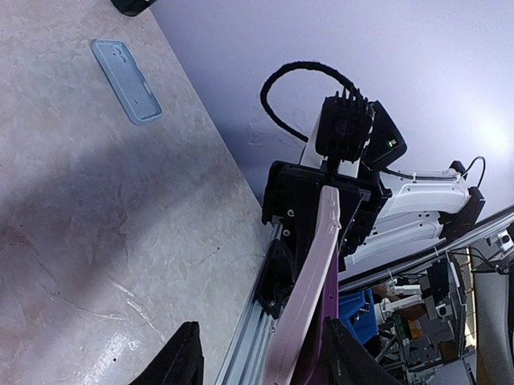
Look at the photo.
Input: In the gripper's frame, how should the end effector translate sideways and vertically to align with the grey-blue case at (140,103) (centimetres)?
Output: The sideways and vertical offset from the gripper's axis to the grey-blue case at (140,103) is 17.3 centimetres to the left and 3.8 centimetres up.
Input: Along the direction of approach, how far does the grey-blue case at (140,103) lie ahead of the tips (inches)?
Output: Close to 13.3 inches.
